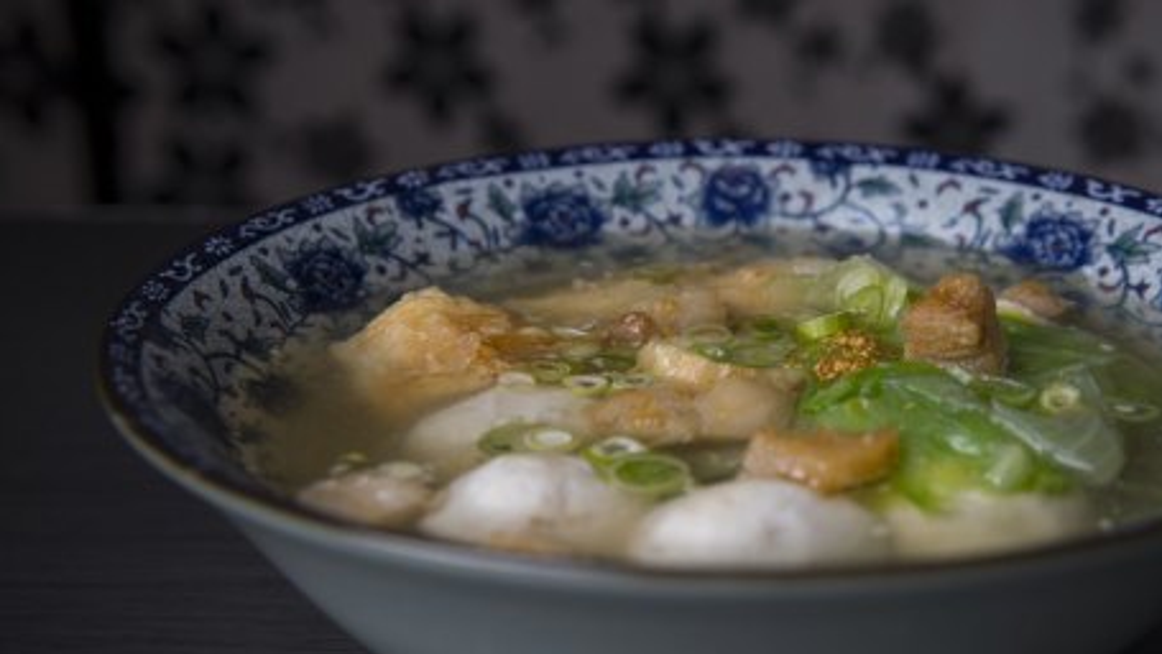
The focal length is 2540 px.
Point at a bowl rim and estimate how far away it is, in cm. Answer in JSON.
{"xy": [739, 578], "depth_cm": 36.1}
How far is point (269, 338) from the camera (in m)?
0.50
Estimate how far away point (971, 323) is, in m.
0.49
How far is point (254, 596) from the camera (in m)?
0.49
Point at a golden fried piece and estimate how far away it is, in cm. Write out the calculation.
Position in the image: (432, 351)
Endpoints: (343, 369), (547, 333)
Size in pixels = √((547 - 343)² + (369 - 333)²) = 207 px
Actual size ≈ 4.2 cm
Depth = focal length × actual size / size in pixels = 2540 × 4.2 / 207 = 51.5 cm
